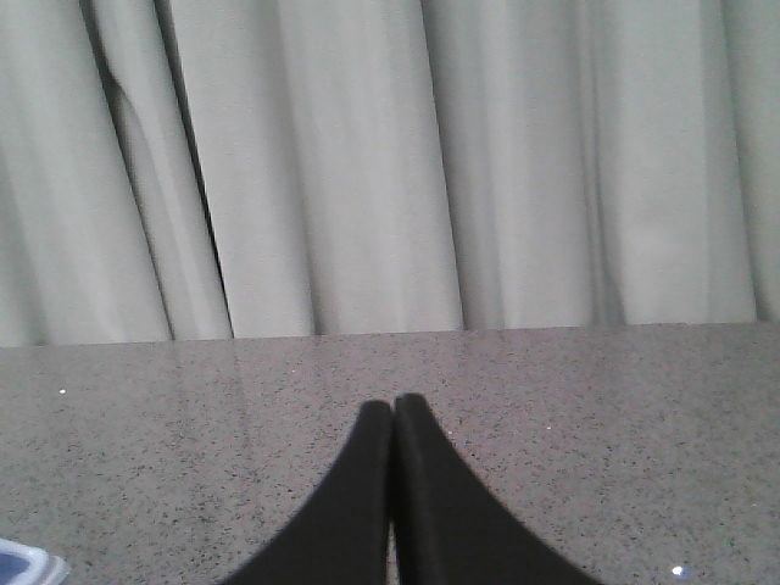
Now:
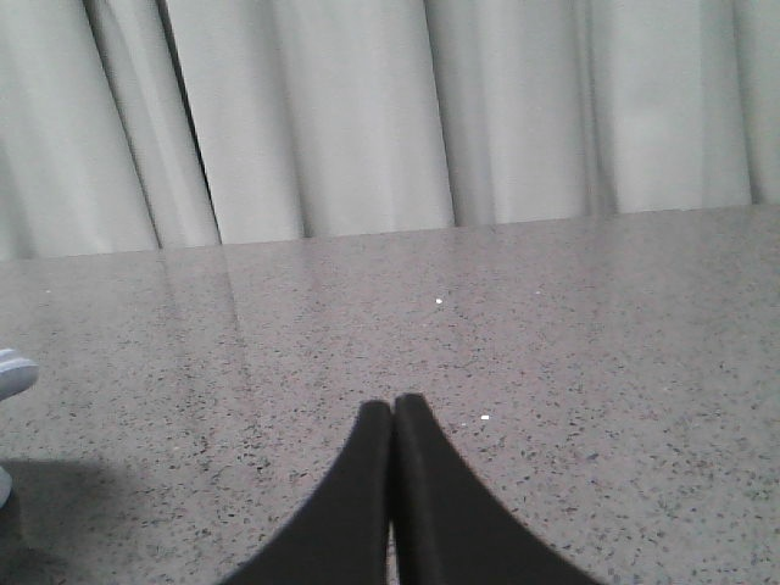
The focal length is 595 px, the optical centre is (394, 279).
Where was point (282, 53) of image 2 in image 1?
[300, 158]
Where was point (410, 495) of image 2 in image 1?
on the gripper
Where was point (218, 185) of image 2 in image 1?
[232, 281]
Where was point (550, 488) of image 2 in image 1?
out of view
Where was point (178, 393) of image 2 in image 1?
[192, 539]
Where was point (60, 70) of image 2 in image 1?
[84, 169]
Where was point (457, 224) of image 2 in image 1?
[467, 329]
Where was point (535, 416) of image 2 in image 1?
out of view
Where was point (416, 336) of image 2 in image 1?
hidden
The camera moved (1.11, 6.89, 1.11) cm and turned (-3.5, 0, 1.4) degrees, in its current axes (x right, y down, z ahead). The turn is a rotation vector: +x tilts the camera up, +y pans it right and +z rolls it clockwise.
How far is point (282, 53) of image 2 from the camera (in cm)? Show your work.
Match in image 1: (300, 158)
Lens distortion: small
With the camera's turn undone = (300, 158) rotated by (3.5, 0, -1.4) degrees = (295, 122)
Disparity in y = 122 - 53 = 69 px
Pixels from centre = 122 - 279 = -157 px
Depth = (focal length * move down - pixels from centre * move ahead) / disparity = (595 * 6.89 - (-157) * 1.11) / 69 = (4099.55 - (-174.27)) / 69 = 4273.82 / 69 = 61.9 cm
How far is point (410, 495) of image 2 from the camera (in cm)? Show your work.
Match in image 1: it moves with the camera, so can't triangulate
Estimated depth: about 8.1 cm
